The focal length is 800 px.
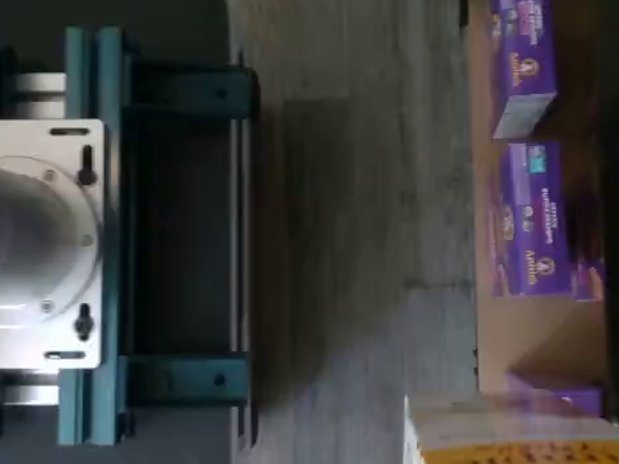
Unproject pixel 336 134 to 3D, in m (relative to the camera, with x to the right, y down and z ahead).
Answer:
(0.035, -0.124, 1.027)

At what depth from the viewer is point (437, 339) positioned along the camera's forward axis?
98.2 cm

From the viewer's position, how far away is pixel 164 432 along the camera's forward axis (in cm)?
67.5

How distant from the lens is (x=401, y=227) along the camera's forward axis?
3.294ft

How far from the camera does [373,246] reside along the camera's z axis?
3.297 feet

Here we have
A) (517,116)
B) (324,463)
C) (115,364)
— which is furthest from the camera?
(324,463)

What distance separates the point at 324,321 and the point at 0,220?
0.546 m

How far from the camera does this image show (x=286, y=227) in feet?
3.346

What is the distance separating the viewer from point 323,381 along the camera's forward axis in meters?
0.992

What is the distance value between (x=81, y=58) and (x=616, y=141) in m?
0.467

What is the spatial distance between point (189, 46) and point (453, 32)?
43.7 cm

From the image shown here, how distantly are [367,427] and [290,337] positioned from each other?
145 millimetres

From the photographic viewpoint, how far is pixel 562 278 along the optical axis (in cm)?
70.6

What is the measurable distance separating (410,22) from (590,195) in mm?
358

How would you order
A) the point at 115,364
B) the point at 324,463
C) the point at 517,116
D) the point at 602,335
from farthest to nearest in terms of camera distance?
the point at 324,463 > the point at 602,335 > the point at 517,116 > the point at 115,364

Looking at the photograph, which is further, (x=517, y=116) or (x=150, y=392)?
(x=517, y=116)

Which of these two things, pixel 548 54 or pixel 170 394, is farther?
pixel 548 54

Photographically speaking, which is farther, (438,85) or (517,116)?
(438,85)

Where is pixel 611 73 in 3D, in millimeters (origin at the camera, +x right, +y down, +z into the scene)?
(121, -63, 318)

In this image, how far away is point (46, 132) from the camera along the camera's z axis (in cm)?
63.9

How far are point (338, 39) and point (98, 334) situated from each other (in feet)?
1.863

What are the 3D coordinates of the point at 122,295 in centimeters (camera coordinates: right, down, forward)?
(-14.5, 5.0, 64.0)

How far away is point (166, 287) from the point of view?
2.271ft
